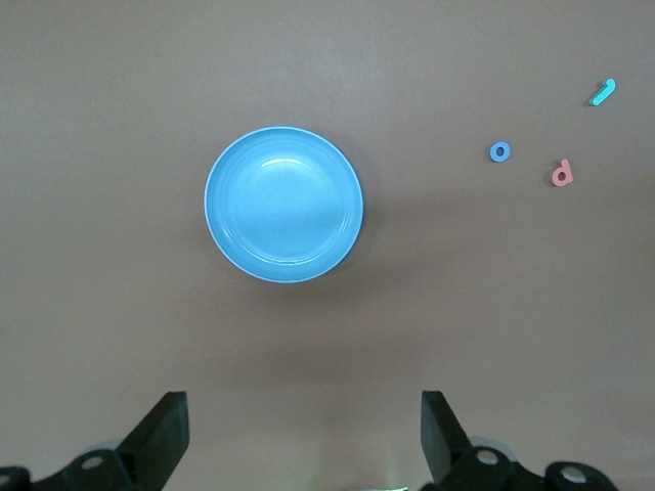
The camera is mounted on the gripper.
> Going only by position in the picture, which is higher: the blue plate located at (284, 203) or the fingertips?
the blue plate located at (284, 203)
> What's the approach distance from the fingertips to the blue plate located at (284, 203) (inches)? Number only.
14.1
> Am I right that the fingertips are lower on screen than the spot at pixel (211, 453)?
no
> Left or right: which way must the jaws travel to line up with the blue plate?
left
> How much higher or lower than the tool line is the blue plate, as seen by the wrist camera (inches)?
up by 3.6
